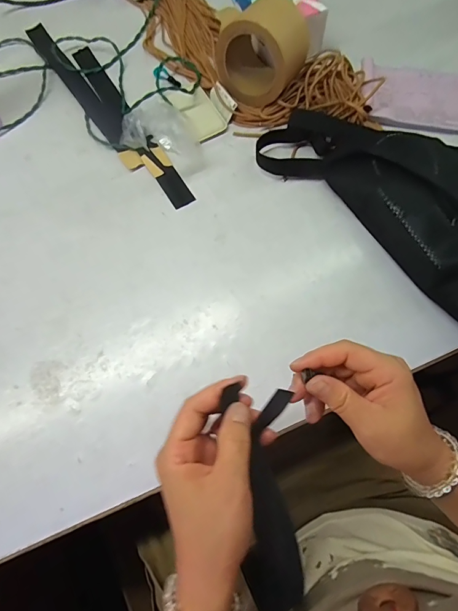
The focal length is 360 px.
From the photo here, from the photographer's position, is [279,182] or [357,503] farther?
[279,182]

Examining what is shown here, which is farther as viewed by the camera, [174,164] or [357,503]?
[174,164]

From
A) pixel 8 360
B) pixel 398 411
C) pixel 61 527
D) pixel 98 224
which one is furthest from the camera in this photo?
pixel 98 224

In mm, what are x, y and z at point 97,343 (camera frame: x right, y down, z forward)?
(-152, 43, 410)

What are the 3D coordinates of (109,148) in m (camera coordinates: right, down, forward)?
(-0.170, -0.223, 0.500)

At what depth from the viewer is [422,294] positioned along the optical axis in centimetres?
42.0

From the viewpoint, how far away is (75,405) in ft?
1.27

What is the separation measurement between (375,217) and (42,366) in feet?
1.42

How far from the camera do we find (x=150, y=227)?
0.46m

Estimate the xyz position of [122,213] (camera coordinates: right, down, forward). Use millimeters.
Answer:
(-141, -122, 468)

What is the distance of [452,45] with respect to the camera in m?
0.58

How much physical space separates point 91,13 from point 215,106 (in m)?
0.30

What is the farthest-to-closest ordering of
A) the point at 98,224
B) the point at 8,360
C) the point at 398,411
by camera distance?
the point at 98,224 → the point at 8,360 → the point at 398,411

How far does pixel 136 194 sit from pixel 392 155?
32.6 cm

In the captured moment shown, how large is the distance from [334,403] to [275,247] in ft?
0.73

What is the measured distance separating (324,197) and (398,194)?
3.46 inches

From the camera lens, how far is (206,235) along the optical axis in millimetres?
451

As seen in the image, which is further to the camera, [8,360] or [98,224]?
[98,224]

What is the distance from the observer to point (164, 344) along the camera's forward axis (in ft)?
1.34

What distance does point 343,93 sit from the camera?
1.631ft

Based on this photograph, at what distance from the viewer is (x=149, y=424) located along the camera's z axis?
14.97 inches

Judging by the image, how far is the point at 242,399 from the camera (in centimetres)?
27.0

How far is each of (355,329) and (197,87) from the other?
1.366ft
